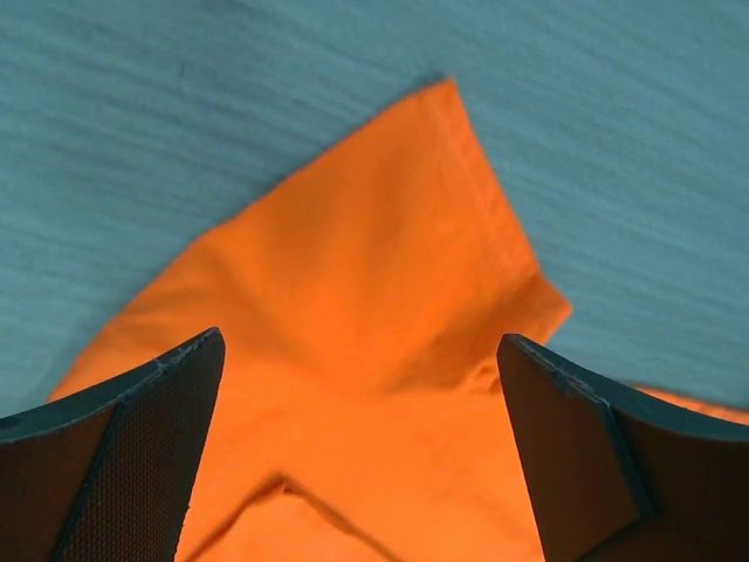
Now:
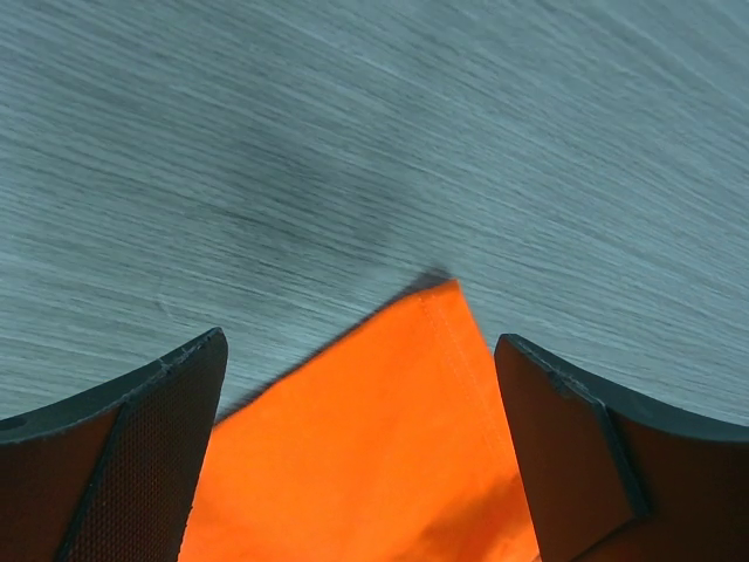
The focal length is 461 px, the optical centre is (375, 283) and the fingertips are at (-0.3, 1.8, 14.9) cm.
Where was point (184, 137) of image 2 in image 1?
out of view
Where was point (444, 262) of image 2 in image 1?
[438, 65]
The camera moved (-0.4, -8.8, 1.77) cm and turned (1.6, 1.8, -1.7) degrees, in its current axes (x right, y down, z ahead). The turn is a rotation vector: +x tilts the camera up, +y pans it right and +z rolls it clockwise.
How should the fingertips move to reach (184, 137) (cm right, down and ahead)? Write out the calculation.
Match in image 1: out of view, so can't triangulate
Depth by eye ≈ 16.5 cm
Right of the camera = (x - centre x) × depth / focal length = (184 - 375) × 16.5 / 461 = -6.8 cm
Down from the camera = (y - centre y) × depth / focal length = (137 - 283) × 16.5 / 461 = -5.2 cm
Offset = (right, down, depth) - fingertips = (-6.8, -5.2, 16.5) - (-0.3, 1.8, 14.9) = (-6.5, -7.0, 1.6) cm
If I closed now, would that point be between the fingertips? no
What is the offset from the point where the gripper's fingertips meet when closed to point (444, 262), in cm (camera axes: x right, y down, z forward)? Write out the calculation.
Match in image 1: (438, 65)
Lens distortion: small
Without the rotation = (438, 65) rotated by (-1.6, -1.8, 1.7) degrees = (429, 83)
Disparity in y = 83 - 262 = -179 px
Pixels from centre = 83 - 283 = -200 px
Depth = (focal length × move down - pixels from centre × move ahead) / disparity = (461 × (-8.8) - (-200) × 1.77) / (-179) = (-4056.8 - (-354)) / (-179) = -3702.8 / (-179) = 20.7 cm
Right of the camera = (x - centre x) × depth / focal length = (444 - 375) × 20.7 / 461 = 3.1 cm
Down from the camera = (y - centre y) × depth / focal length = (262 - 283) × 20.7 / 461 = -0.9 cm
Offset = (right, down, depth) - fingertips = (3.1, -0.9, 20.7) - (-0.3, 1.8, 14.9) = (3.4, -2.7, 5.8) cm
If I closed now, would that point be between the fingertips? no
